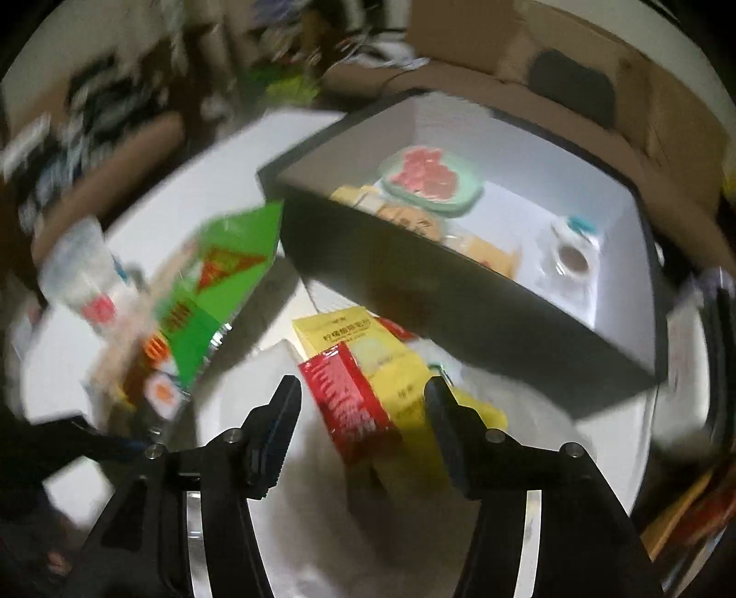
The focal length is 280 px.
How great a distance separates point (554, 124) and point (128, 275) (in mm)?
1088

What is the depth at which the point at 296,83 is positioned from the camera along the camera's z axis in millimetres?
985

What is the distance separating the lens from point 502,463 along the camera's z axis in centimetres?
6.2

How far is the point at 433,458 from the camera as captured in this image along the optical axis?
0.448 ft

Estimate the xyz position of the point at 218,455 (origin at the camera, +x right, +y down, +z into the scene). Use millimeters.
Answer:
(-41, 43, 65)

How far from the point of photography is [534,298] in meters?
0.12

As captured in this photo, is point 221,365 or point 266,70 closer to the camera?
point 221,365

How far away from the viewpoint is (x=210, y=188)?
0.38 m

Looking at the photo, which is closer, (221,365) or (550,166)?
(221,365)

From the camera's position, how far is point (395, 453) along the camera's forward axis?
0.14 metres

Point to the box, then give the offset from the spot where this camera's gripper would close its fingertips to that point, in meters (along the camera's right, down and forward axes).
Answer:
(459, 295), offset (0.053, -0.042, 0.020)

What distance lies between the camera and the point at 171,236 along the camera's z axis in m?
0.33

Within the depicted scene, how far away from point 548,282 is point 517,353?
0.16 m

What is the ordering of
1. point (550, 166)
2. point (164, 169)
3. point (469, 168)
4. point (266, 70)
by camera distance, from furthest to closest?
point (266, 70) → point (164, 169) → point (469, 168) → point (550, 166)

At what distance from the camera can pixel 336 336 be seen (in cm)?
19.2

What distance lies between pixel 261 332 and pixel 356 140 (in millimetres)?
216

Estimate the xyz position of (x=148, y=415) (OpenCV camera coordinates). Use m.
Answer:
(-0.146, 0.076, 0.143)

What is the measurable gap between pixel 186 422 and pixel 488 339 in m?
0.23
